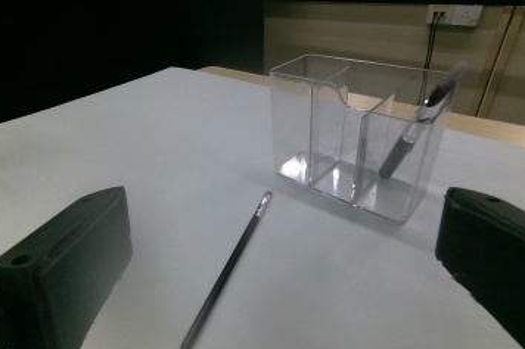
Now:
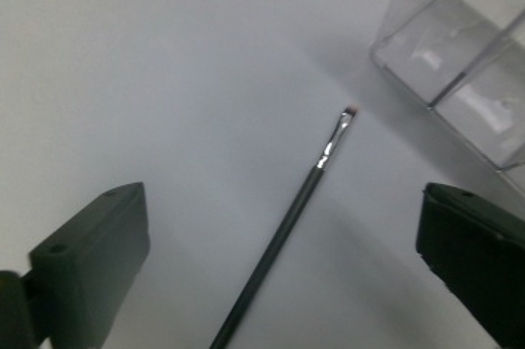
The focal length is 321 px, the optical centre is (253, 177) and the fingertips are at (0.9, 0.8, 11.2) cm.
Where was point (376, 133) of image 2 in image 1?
[286, 201]
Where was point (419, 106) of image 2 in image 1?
[305, 188]
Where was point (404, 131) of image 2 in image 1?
[301, 198]
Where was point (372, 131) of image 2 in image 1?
[283, 200]
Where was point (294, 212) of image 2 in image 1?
[245, 237]
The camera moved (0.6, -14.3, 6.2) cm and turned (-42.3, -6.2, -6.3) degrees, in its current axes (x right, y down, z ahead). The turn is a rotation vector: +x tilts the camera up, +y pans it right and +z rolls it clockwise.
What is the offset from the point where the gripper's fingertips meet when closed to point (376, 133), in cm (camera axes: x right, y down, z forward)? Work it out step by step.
Match in image 1: (286, 201)
Lens distortion: small
Corrected for the turn = (286, 201) rotated by (42.3, 6.2, 6.3) degrees = (349, -68)
Parallax in y = -68 - 133 = -201 px
Pixels from centre = -68 - 177 = -245 px
Depth = (focal length × move down - pixels from centre × move ahead) / parallax = (321 × (-14.3) - (-245) × 6.2) / (-201) = (-4590.3 - (-1519)) / (-201) = -3071.3 / (-201) = 15.3 cm
Right of the camera = (x - centre x) × depth / focal length = (376 - 253) × 15.3 / 321 = 5.9 cm
Down from the camera = (y - centre y) × depth / focal length = (133 - 177) × 15.3 / 321 = -2.1 cm
Offset = (right, down, depth) - fingertips = (5.9, -2.1, 15.3) - (0.9, 0.8, 11.2) = (5.0, -2.9, 4.1) cm
Between the fingers? no
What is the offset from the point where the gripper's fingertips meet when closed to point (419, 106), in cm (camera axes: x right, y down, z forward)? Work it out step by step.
Match in image 1: (305, 188)
Lens distortion: small
Corrected for the turn = (305, 188) rotated by (42.3, 6.2, 6.3) degrees = (380, -88)
Parallax in y = -88 - 106 = -194 px
Pixels from centre = -88 - 177 = -265 px
Depth = (focal length × move down - pixels from centre × move ahead) / parallax = (321 × (-14.3) - (-265) × 6.2) / (-194) = (-4590.3 - (-1643)) / (-194) = -2947.3 / (-194) = 15.2 cm
Right of the camera = (x - centre x) × depth / focal length = (419 - 253) × 15.2 / 321 = 7.9 cm
Down from the camera = (y - centre y) × depth / focal length = (106 - 177) × 15.2 / 321 = -3.4 cm
Offset = (right, down, depth) - fingertips = (7.9, -3.4, 15.2) - (0.9, 0.8, 11.2) = (7.0, -4.2, 4.0) cm
Between the fingers? no
